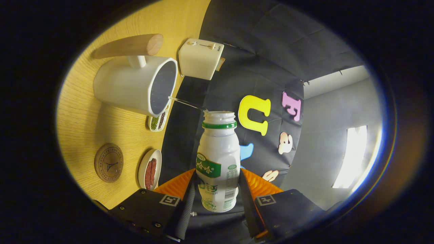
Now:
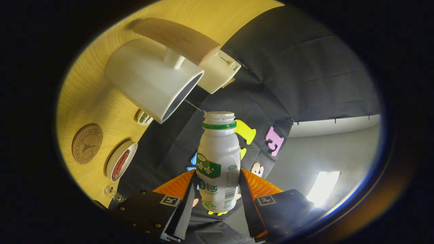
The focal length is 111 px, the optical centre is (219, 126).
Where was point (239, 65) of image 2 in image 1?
[222, 45]
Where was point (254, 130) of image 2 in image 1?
[268, 100]
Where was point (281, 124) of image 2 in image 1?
[292, 87]
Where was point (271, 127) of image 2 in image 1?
[283, 93]
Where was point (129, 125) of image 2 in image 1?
[144, 136]
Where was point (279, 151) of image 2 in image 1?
[301, 114]
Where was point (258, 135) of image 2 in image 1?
[273, 104]
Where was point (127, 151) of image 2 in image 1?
[153, 160]
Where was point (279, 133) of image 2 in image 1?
[294, 96]
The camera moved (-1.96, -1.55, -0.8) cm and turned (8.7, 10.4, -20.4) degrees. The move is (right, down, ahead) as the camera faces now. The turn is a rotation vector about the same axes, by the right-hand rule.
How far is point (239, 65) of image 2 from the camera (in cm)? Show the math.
In image 1: (222, 45)
Lens distortion: too large to triangulate
Depth ≈ 45.1 cm
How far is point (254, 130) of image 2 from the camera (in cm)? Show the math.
In image 1: (268, 100)
Lens distortion: too large to triangulate
Depth ≈ 100.1 cm
